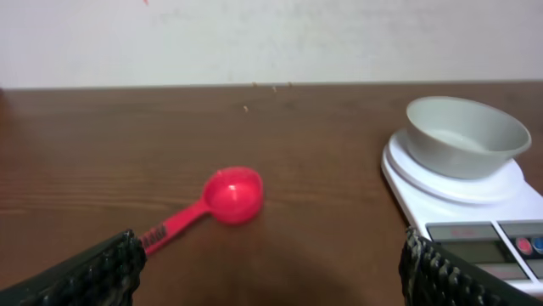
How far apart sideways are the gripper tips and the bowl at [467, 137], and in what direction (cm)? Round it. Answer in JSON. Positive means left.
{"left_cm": -24}
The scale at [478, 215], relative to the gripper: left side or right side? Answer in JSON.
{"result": "right"}
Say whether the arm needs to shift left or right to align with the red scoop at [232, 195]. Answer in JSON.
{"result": "left"}
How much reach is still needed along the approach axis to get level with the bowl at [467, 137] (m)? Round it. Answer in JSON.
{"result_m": 0.25}
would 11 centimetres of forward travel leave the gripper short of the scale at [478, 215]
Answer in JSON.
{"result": true}
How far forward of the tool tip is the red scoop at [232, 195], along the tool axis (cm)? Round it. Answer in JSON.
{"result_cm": 19}
